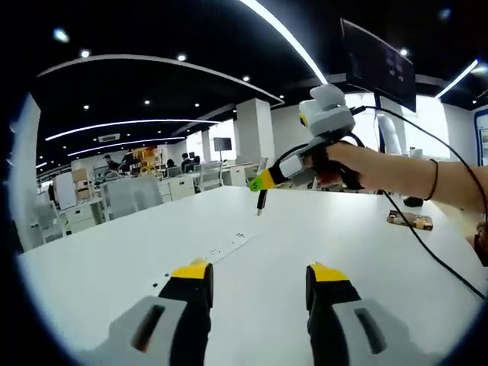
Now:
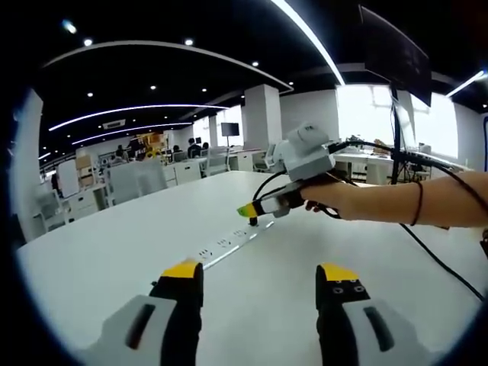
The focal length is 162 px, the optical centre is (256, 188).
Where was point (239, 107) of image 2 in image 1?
[231, 121]
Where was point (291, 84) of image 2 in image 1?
[282, 97]
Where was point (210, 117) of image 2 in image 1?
[202, 132]
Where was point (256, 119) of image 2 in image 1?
[248, 133]
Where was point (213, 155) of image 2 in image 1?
[207, 170]
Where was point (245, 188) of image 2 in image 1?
[240, 202]
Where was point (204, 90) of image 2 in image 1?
[197, 105]
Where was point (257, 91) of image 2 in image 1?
[248, 105]
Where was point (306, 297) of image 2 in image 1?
[287, 293]
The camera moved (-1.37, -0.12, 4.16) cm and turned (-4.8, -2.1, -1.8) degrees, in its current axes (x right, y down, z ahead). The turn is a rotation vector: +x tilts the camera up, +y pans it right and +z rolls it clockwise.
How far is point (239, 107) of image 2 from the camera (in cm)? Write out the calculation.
In image 1: (231, 121)
Lens distortion: too large to triangulate
Depth: about 527.9 cm
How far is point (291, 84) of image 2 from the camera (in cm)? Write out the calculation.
In image 1: (282, 97)
Lens distortion: too large to triangulate
Depth: about 392.6 cm
